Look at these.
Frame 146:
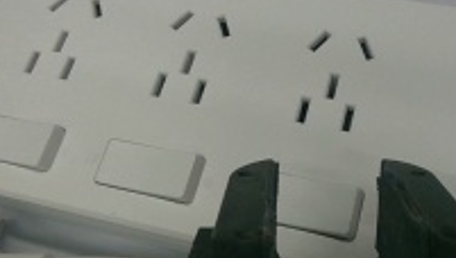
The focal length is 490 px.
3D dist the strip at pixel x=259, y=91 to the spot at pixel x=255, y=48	15 millimetres
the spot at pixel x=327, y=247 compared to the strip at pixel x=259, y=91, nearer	the spot at pixel x=327, y=247
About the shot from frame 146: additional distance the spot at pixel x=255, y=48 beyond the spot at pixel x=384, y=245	60 millimetres
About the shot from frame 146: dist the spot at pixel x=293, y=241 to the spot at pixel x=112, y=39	86 millimetres
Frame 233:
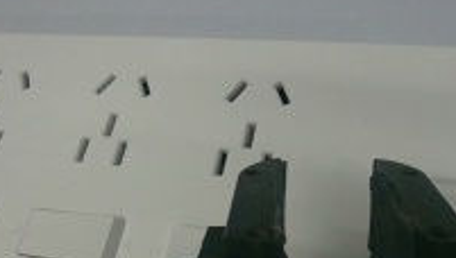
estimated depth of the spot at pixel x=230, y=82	149 millimetres
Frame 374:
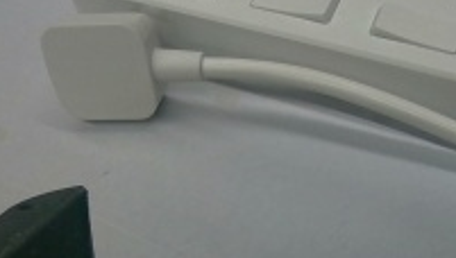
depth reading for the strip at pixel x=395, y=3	170 millimetres
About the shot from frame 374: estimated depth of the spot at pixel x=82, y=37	170 millimetres
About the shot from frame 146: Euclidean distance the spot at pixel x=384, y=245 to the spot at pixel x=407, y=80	61 millimetres
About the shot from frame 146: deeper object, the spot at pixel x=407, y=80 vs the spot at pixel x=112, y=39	the spot at pixel x=112, y=39
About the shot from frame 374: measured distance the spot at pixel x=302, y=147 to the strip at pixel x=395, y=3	60 millimetres
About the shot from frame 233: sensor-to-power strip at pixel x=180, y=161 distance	140 millimetres
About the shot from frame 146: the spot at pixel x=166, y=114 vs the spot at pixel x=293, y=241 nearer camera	the spot at pixel x=293, y=241
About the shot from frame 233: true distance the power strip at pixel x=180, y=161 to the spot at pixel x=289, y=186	32 millimetres
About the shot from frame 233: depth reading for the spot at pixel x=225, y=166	136 millimetres
